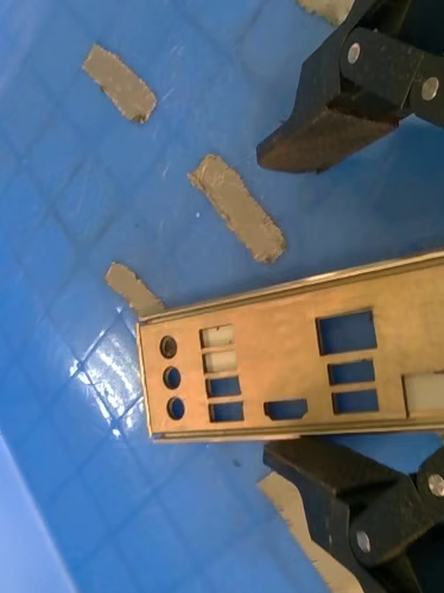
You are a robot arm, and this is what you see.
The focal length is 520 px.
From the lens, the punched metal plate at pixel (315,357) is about 7 inches away.
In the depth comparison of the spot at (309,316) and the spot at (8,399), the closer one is the spot at (309,316).
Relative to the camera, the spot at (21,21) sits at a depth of 11 inches.
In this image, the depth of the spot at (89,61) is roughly 10 inches.
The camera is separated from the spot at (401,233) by 6 inches.
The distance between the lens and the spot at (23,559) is 9 inches.
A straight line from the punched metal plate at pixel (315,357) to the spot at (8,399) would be 7 inches long.
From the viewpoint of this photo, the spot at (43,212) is 10 inches away.
